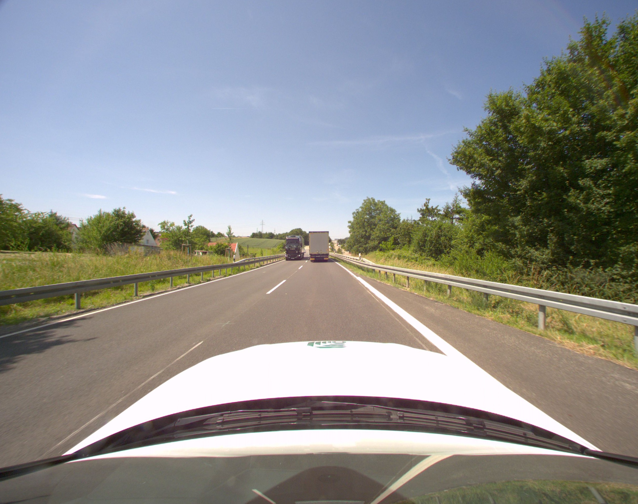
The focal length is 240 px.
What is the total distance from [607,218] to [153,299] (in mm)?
14076

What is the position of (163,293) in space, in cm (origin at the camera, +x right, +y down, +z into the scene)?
(-629, 169, 940)

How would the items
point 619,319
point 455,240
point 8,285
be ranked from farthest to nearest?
point 455,240 → point 8,285 → point 619,319

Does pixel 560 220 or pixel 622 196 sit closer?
pixel 622 196

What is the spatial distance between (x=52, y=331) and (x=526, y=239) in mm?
13780

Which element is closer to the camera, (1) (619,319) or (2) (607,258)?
(1) (619,319)

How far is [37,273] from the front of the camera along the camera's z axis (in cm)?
882

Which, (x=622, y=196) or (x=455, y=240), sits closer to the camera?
(x=622, y=196)

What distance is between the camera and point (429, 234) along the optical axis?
1039 inches

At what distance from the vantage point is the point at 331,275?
14.4 metres

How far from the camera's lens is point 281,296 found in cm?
839

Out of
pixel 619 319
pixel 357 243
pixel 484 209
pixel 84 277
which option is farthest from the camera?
pixel 357 243

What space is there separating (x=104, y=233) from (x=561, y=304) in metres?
35.1

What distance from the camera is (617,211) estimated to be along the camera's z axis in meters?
6.76

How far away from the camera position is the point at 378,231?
43392 mm

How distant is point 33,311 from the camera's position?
6442 mm

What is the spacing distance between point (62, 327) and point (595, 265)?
46.0 feet

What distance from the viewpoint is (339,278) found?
13.4m

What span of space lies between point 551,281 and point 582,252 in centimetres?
114

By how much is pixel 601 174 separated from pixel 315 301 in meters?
8.72

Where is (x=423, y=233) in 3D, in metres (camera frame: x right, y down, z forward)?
(11.70, -1.99, 27.91)

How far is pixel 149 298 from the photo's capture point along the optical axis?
8.70 m

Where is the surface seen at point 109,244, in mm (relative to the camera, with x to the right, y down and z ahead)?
(-23024, -689, 25739)
